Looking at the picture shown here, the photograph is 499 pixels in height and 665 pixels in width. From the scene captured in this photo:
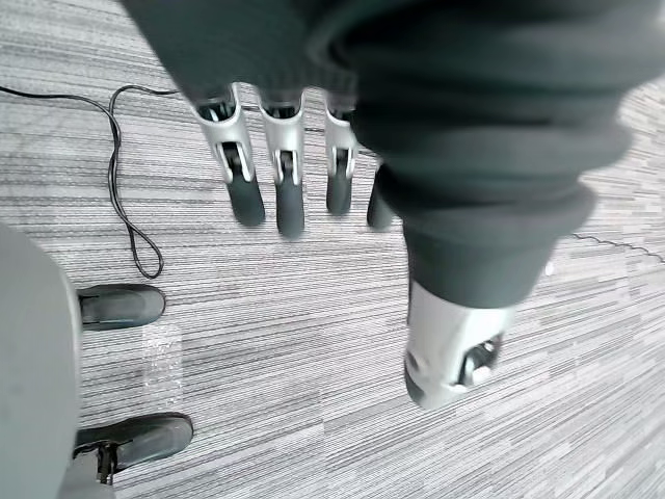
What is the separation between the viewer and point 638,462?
4.213 feet

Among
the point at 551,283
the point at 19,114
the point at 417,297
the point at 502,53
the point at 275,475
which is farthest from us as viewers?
the point at 551,283

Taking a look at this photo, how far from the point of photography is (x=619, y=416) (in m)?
1.23

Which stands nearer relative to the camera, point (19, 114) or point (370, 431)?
point (19, 114)

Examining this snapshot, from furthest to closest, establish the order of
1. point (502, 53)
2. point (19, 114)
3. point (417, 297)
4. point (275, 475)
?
point (275, 475) > point (19, 114) > point (417, 297) > point (502, 53)

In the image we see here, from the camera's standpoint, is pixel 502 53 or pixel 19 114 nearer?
pixel 502 53

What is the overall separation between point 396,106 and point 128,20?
0.73m

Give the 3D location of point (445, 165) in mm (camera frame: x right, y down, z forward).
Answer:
(17, -15, 52)

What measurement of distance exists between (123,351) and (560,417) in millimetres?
1255

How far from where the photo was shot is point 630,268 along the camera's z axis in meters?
1.36

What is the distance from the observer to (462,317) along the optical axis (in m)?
0.09

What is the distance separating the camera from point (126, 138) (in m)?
0.54

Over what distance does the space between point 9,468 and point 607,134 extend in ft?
0.86

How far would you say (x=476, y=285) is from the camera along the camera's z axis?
2.69 inches

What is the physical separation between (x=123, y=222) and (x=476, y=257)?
0.61m

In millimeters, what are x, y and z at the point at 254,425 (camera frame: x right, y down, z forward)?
(-165, 319, 598)

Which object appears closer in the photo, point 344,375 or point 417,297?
point 417,297

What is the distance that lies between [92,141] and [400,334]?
0.71m

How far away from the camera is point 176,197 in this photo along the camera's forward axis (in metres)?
0.56

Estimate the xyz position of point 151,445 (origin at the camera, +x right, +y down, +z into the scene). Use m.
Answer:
(-0.301, 0.298, 0.500)

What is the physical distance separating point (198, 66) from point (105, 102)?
2.037 feet

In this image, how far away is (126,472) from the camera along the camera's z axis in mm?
503

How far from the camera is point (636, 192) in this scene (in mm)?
1443
